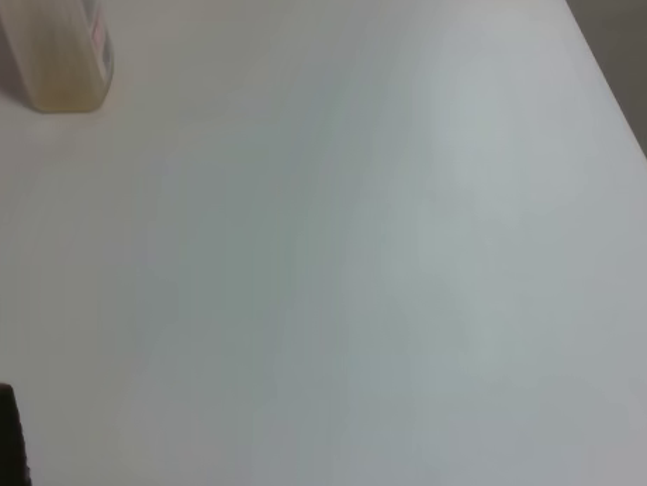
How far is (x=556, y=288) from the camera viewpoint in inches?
16.25

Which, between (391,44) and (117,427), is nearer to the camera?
(117,427)

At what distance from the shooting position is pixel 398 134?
1.578 feet

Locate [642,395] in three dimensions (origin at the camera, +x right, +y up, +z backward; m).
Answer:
(0.142, -0.068, -0.375)

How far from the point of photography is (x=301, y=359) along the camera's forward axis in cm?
38.0

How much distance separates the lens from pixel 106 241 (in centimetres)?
42.2

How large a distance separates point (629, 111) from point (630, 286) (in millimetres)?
894

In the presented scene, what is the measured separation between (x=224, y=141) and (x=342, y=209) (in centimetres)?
8.1

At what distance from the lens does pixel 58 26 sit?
1.447ft

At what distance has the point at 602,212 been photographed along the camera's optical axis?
1.473 ft

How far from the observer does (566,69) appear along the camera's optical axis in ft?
1.72

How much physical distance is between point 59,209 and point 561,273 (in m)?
0.25

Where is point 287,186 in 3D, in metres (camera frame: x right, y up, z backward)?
(-0.019, 0.030, -0.452)

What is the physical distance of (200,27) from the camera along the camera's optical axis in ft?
1.76

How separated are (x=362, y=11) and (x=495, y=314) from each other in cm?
24.6

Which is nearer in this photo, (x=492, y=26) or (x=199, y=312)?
(x=199, y=312)

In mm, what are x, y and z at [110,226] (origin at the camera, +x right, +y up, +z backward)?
(-106, 8, -429)

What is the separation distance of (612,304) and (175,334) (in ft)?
0.69

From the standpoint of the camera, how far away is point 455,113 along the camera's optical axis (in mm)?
494

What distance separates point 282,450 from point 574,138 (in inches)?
10.04
